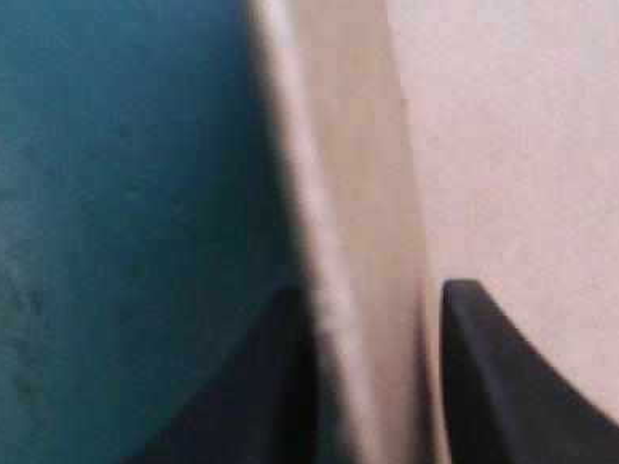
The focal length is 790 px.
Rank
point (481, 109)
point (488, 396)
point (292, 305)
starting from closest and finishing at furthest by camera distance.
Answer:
point (488, 396)
point (292, 305)
point (481, 109)

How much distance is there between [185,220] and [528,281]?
7.4 cm

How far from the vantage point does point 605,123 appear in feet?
0.515

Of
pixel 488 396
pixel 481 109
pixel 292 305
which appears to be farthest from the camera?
pixel 481 109

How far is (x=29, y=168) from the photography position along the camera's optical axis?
17.2 centimetres

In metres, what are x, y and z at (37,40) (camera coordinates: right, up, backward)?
(-0.056, 0.040, -0.165)

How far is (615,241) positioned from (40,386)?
0.128m

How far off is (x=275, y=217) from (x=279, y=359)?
82mm

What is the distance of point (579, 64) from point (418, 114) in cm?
3.5

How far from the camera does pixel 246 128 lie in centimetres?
17.0

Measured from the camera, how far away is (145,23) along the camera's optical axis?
16.4 cm

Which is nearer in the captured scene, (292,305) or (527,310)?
(292,305)

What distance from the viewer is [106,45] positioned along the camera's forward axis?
16.6cm

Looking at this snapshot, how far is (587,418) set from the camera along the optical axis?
81mm

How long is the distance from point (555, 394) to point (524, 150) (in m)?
0.080

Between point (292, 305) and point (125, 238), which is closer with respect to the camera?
point (292, 305)

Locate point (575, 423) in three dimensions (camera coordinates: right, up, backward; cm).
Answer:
(2.6, -1.9, -8.0)

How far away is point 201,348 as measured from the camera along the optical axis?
183mm

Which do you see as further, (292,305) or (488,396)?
(292,305)

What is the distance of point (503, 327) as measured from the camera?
0.329ft

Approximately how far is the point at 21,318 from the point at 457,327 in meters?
0.113

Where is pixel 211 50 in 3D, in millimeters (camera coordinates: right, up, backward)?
(-21, 39, -166)

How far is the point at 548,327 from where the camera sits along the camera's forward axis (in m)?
0.167
